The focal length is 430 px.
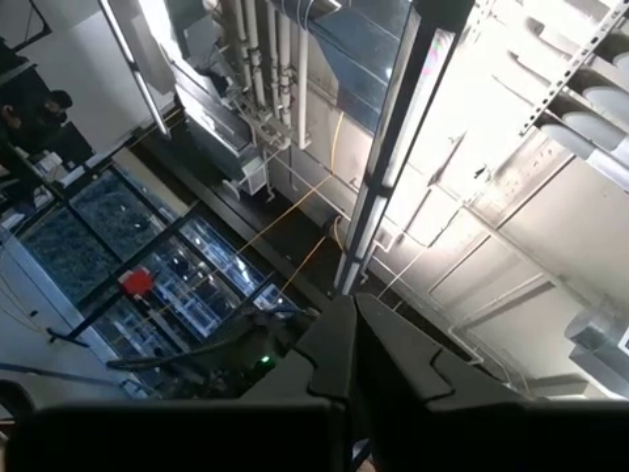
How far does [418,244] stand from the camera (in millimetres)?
3756

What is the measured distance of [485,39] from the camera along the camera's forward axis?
2.10 meters

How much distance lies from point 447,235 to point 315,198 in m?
1.72

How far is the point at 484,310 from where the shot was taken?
3.70 meters

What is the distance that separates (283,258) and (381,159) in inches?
99.15

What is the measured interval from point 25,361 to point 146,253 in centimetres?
160.6

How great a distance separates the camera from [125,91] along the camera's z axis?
4.40 metres

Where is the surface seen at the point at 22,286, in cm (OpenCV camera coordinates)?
(-297.5, 51.6, 432.6)

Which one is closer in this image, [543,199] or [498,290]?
[543,199]

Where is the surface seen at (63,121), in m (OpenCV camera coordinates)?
(-2.288, -1.045, 3.879)

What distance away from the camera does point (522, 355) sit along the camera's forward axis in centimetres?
372.4

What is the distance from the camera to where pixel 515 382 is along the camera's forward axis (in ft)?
12.71

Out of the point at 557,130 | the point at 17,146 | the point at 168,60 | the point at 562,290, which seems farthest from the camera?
the point at 168,60

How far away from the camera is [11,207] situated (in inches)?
157.41

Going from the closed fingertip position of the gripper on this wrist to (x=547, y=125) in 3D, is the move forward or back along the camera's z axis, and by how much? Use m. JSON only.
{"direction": "forward", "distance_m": 2.034}

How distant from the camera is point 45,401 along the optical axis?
3.07 m

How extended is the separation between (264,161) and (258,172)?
16.7 cm

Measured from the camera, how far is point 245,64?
3585 mm

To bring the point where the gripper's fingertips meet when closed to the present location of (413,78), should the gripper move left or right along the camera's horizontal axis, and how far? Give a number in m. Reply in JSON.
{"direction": "right", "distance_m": 0.459}

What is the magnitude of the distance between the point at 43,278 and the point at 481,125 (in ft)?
14.37

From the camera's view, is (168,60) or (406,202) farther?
(168,60)

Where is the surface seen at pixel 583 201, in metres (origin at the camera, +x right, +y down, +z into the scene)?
(1.594, -0.205, 2.475)

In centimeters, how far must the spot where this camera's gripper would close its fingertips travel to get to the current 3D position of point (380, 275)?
456.9

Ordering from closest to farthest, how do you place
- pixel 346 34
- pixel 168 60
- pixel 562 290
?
pixel 346 34, pixel 562 290, pixel 168 60

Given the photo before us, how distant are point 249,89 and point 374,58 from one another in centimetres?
171.6

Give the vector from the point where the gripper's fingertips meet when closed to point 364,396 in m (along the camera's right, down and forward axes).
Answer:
(-0.001, 0.014, -0.019)

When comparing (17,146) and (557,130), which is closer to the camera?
(557,130)
